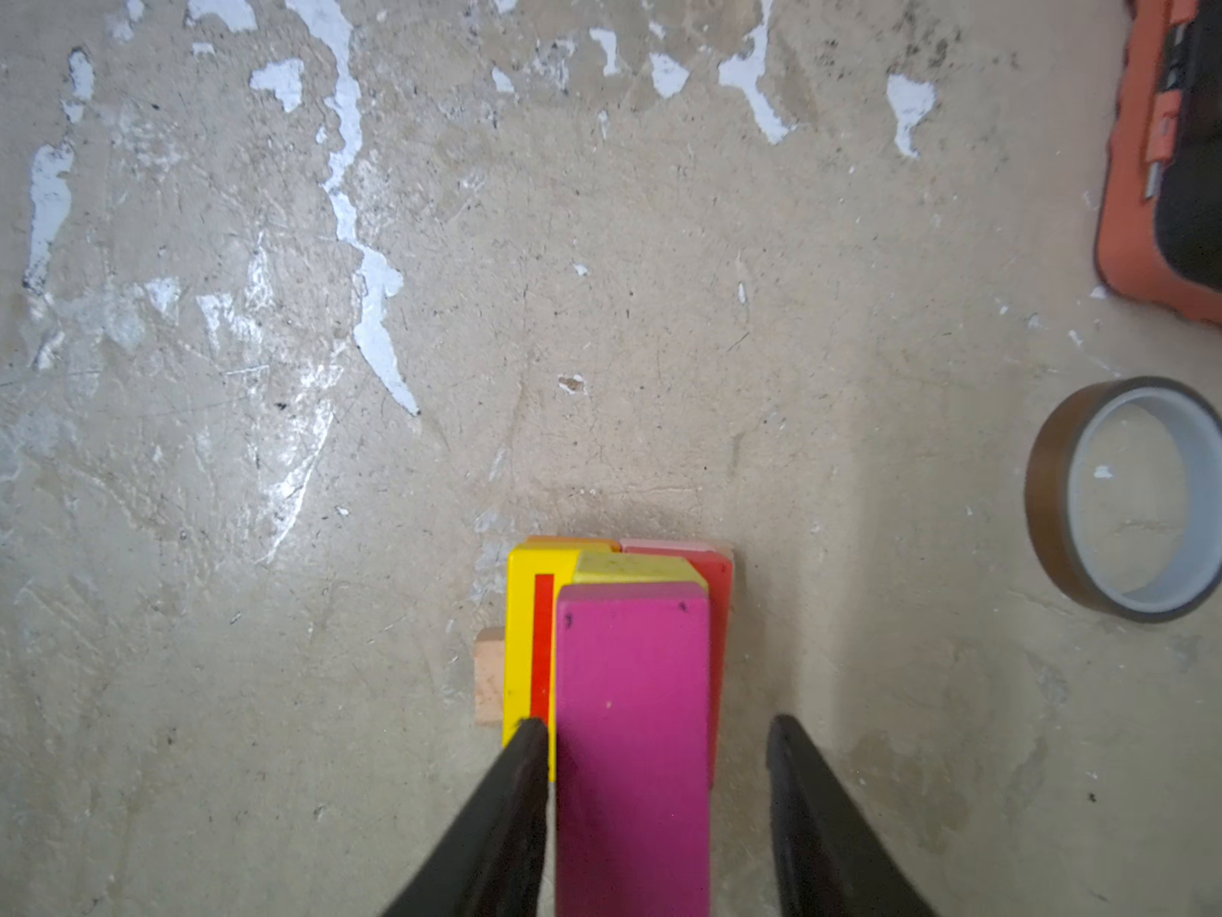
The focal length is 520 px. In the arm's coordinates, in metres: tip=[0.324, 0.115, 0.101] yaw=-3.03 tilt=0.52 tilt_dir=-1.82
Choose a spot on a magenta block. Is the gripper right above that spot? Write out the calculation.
Magenta block: at (634, 628)
Going straight down, the gripper lands at: (649, 751)
Offset right in the picture ≈ -0.003 m
Offset up in the picture ≈ 0.021 m
Picture right, in the arm's axes = (cos(yaw), sin(yaw)) = (cos(-3.03), sin(-3.03)) = (-0.994, -0.111)
Picture up, in the arm's axes = (-sin(yaw), cos(yaw)) = (0.111, -0.994)
Move = offset right * picture right + offset up * picture up = -0.003 * (-0.994, -0.111) + 0.021 * (0.111, -0.994) = (0.005, -0.021) m
New position = tip + move = (0.324, 0.115) + (0.005, -0.021) = (0.329, 0.094) m
Length of the move = sqrt(0.005^2 + (-0.021)^2) = 0.022 m
Lined up (within 0.02 m)? 0.022 >= 0.02, so no
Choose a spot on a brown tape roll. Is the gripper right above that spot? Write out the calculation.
Brown tape roll: at (1184, 584)
Going straight down, the gripper lands at: (649, 751)
Offset right in the picture ≈ 0.240 m
Offset up in the picture ≈ 0.002 m
Picture right, in the arm's axes = (cos(yaw), sin(yaw)) = (cos(-3.03), sin(-3.03)) = (-0.994, -0.111)
Picture up, in the arm's axes = (-sin(yaw), cos(yaw)) = (0.111, -0.994)
Move = offset right * picture right + offset up * picture up = 0.240 * (-0.994, -0.111) + 0.002 * (0.111, -0.994) = (-0.238, -0.029) m
New position = tip + move = (0.324, 0.115) + (-0.238, -0.029) = (0.086, 0.086) m
Length of the move = sqrt((-0.238)^2 + (-0.029)^2) = 0.240 m
Lined up (within 0.02 m)? 0.240 >= 0.02, so no
